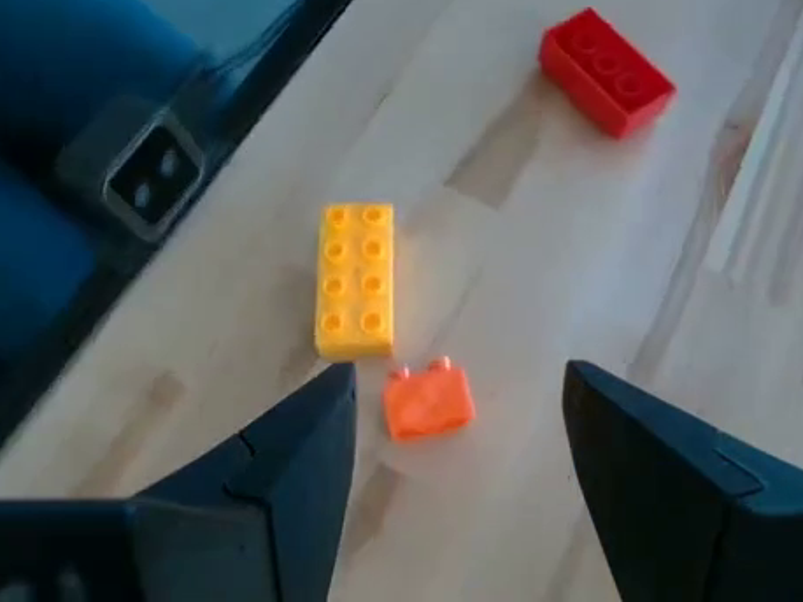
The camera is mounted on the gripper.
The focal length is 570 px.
(1) Which way could the yellow block at (356,227) slide in the image and risk hitting the red block at (614,85), left or right?
Solution: Right
(2) Would the horizontal pixel coordinate of the centre be smaller than that of the red block at (614,85)?
Solution: Yes
(3) Plotting raw top-origin pixel (x, y) centers on a standard y-up chart, which point sits nearer the chart's bottom, the yellow block at (356,227) or the red block at (614,85)?
Solution: The red block
